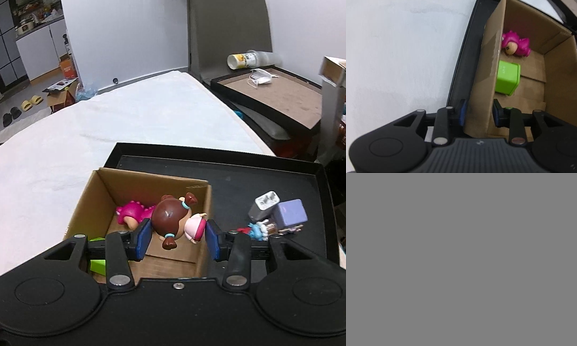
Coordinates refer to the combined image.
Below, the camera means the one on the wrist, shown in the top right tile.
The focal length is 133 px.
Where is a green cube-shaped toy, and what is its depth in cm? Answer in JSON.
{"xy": [507, 77], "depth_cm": 18.7}
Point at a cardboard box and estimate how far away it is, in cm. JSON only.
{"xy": [563, 80], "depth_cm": 21.0}
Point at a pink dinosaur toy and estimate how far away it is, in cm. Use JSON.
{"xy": [516, 45], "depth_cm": 23.1}
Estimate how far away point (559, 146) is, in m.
0.049
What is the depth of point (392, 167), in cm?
3.5
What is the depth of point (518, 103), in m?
0.222
